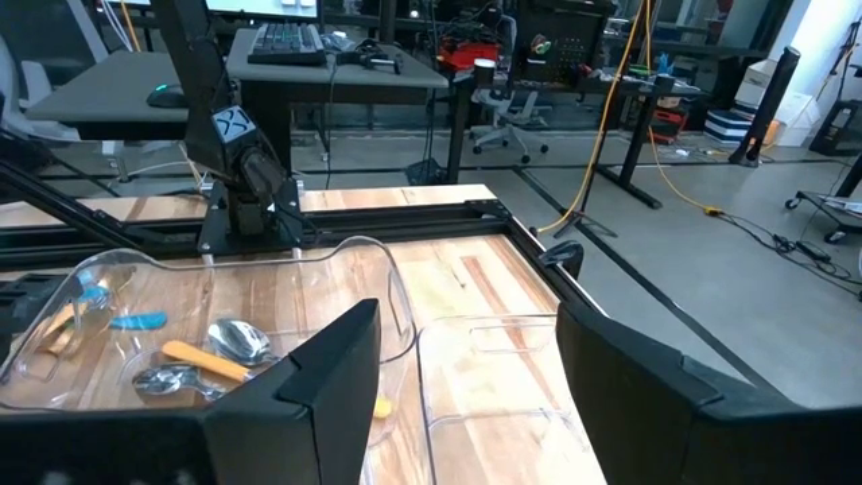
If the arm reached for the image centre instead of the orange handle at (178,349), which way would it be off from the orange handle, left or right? Right
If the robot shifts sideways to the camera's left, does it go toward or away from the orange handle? Toward
